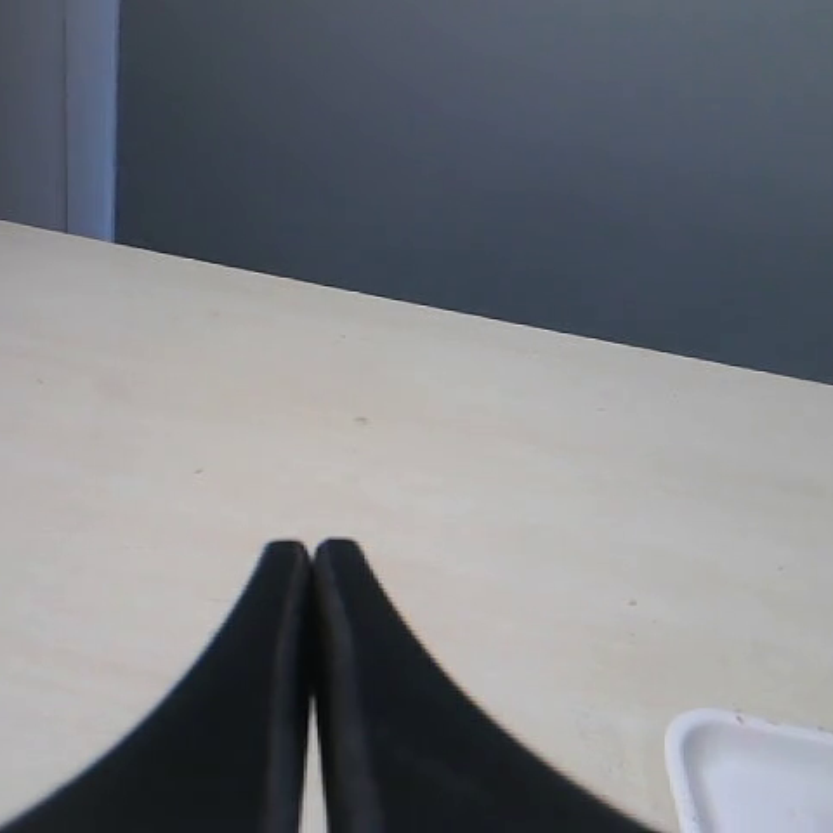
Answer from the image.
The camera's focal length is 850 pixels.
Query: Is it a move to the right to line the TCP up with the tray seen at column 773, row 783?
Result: yes
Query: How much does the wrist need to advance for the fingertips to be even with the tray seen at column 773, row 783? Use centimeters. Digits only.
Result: 15.9
